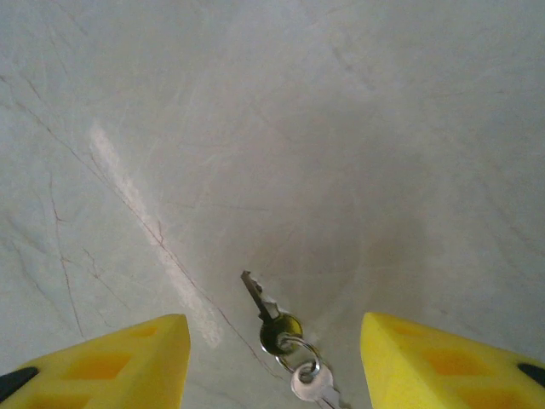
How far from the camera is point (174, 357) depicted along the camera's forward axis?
83 millimetres

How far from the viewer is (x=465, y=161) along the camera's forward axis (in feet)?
0.301

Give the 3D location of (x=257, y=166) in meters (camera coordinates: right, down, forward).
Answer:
(-0.003, -0.012, 0.102)

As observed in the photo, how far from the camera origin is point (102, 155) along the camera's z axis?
0.359 feet

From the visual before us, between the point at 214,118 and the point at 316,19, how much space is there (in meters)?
0.040

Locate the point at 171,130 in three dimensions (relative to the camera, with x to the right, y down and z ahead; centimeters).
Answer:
(-3.0, -2.3, 10.4)

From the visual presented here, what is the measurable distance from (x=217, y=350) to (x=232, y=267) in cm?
3.2

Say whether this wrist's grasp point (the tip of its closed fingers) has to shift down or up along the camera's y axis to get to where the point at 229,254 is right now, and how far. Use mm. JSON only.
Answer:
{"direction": "up", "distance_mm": 19}

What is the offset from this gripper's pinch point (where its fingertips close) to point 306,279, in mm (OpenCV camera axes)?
(10, -12, 13)

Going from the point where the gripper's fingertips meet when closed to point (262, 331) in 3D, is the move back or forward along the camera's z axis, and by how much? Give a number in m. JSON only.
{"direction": "forward", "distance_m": 0.019}

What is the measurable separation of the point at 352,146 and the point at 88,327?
113 mm

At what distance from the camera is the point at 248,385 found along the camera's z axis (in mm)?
117

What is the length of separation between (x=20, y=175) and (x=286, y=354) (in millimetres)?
111

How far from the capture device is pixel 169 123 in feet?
0.340

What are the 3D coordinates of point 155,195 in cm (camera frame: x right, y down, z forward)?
(-3.7, -0.3, 10.9)

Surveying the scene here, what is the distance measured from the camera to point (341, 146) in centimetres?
9.7

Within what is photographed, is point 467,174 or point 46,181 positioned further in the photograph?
point 46,181

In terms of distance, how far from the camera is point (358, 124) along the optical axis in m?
0.095

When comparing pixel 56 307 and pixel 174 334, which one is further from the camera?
pixel 56 307

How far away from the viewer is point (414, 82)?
0.296ft

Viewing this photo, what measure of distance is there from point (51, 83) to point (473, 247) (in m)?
0.140

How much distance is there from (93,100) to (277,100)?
0.060m

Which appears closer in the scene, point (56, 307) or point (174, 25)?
point (174, 25)

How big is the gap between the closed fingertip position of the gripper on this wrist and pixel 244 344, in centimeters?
2.6

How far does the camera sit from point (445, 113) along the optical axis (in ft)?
0.297
